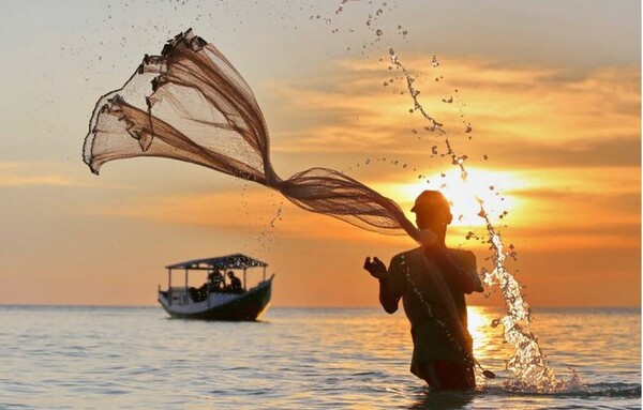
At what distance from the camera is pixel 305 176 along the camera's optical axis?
11.2 metres

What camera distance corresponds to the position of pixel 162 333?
43.8 meters

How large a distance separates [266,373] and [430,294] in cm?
884

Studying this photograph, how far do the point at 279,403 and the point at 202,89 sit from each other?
3691mm

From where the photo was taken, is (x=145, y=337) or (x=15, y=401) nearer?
(x=15, y=401)

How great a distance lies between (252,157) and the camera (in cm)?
1123

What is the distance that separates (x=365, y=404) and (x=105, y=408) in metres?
2.71

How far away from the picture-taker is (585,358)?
26.0 m

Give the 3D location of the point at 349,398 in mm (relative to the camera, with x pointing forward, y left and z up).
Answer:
(13234, -312, -2133)

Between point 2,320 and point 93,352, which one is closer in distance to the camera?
point 93,352

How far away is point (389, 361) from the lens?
22.9m

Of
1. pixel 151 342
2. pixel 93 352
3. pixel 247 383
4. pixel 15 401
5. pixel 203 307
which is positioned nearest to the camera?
pixel 15 401

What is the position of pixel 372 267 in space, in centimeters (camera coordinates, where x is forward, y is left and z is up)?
(1015, -43, -52)

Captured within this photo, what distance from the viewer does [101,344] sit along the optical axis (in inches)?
1266

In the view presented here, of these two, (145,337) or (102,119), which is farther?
(145,337)

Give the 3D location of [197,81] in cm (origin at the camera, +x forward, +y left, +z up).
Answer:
(1120, 115, 115)

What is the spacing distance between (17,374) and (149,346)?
44.5 ft

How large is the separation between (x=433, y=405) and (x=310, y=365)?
1018 centimetres

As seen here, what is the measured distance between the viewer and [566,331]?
52.2 m

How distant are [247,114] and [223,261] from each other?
43241 millimetres

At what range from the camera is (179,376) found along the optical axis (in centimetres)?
1789

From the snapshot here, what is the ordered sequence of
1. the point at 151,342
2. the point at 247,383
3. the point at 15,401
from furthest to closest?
the point at 151,342
the point at 247,383
the point at 15,401

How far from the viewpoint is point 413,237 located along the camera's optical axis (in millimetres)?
10867
